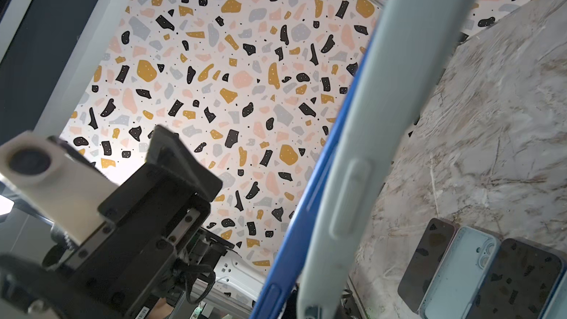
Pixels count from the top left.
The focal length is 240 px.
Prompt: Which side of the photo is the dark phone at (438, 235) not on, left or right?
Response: Left

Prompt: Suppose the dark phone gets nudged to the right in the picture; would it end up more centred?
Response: No

